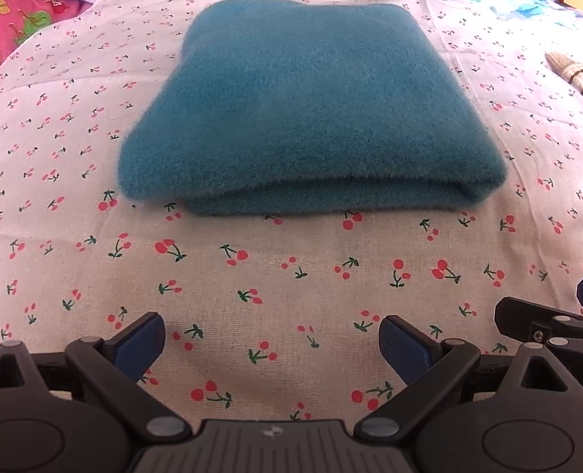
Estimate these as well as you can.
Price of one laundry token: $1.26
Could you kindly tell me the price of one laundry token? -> $1.26
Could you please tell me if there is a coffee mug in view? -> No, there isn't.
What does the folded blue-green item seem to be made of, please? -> It seems to be made of a soft, fuzzy fabric.
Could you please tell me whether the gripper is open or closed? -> It is open.
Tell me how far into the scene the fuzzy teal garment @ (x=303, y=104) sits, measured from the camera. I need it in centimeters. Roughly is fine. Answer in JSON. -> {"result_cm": 19}
